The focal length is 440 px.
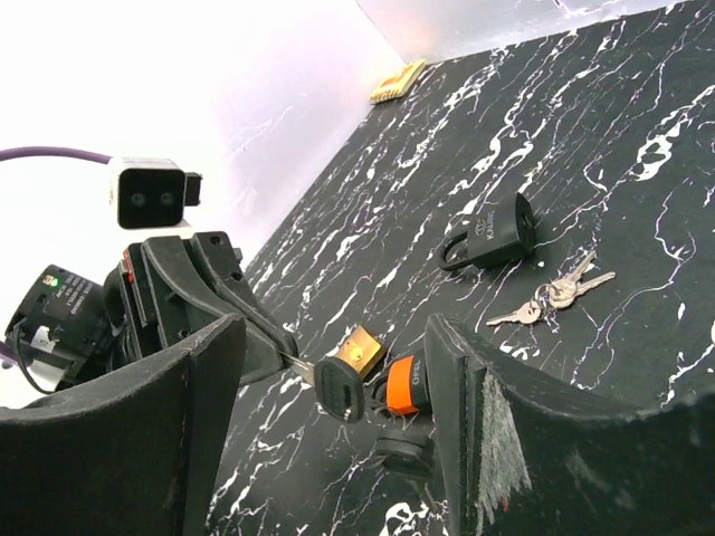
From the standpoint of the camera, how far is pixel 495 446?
3.13 inches

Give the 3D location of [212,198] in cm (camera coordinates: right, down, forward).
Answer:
(-25.2, -12.8, 76.0)

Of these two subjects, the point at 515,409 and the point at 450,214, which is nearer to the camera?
the point at 515,409

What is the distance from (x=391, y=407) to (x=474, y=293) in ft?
0.38

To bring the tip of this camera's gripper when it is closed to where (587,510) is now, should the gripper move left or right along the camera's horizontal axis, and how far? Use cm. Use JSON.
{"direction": "right", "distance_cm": 3.7}

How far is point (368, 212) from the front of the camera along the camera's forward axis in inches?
22.97

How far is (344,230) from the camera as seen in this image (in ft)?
1.98

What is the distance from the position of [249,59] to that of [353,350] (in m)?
0.56

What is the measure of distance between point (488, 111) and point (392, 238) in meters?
0.19

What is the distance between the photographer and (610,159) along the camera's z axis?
348 mm

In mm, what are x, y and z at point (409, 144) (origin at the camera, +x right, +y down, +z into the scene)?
(72, -179, 617)

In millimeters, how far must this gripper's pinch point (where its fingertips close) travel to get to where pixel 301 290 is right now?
445

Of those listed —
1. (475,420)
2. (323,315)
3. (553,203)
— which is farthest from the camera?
(323,315)

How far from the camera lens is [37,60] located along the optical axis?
60.9 centimetres

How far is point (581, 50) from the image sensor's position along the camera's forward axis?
1.516 ft

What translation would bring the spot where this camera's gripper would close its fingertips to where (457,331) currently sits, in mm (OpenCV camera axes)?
(35, -1, -30)

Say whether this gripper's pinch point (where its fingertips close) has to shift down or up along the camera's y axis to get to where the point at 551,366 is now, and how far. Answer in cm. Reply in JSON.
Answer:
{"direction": "down", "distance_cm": 4.4}

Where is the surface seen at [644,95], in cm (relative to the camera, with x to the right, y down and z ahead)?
(23.8, -14.7, 36.2)

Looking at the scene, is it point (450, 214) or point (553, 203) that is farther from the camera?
point (450, 214)

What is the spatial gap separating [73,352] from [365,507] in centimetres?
23.2

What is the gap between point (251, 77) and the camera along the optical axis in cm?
73.6

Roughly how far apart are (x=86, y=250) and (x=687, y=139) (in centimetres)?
77.9

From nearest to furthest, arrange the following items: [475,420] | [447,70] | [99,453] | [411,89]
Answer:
[99,453] < [475,420] < [447,70] < [411,89]

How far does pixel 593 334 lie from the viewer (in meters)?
0.27

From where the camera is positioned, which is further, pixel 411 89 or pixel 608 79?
pixel 411 89

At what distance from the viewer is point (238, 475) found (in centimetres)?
44.8

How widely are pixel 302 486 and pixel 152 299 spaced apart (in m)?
0.22
